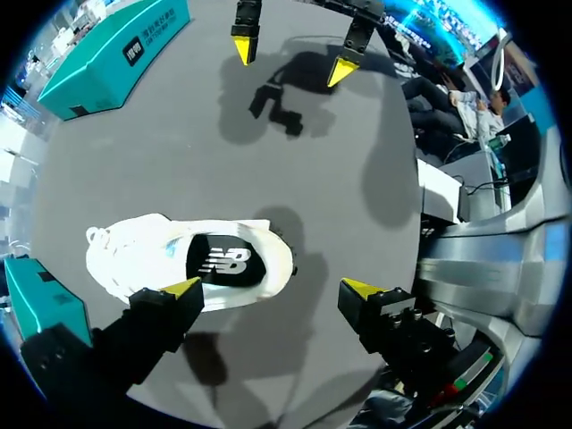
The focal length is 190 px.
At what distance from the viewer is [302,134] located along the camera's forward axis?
0.27 metres

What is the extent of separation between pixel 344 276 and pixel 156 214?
0.28 metres

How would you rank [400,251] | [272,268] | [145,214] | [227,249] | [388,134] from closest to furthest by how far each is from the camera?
[272,268], [227,249], [145,214], [400,251], [388,134]

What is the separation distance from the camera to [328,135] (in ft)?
0.91

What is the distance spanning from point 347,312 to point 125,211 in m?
0.31

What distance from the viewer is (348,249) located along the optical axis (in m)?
0.26

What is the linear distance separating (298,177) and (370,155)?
0.14m

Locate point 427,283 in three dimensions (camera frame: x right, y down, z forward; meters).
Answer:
(0.505, 0.239, 0.465)

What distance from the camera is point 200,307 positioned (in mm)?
98

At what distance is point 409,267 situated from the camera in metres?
0.27

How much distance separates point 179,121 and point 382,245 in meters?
0.38

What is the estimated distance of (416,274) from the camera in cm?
51.7

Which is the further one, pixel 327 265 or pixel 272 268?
pixel 327 265

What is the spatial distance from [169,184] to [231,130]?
12.1 centimetres

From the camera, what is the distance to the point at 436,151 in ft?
4.07

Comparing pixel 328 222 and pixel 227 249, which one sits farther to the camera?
pixel 328 222

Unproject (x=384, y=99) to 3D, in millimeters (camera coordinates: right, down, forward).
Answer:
(229, -249, 310)

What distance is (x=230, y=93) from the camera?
26.4cm

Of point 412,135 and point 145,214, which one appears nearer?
point 145,214

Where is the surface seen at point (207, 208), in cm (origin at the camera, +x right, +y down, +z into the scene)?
(-9.6, -0.7, 24.0)

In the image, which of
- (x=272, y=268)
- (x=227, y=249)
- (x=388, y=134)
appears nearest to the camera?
(x=272, y=268)

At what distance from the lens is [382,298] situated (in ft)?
0.21

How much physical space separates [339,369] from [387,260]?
0.21 metres
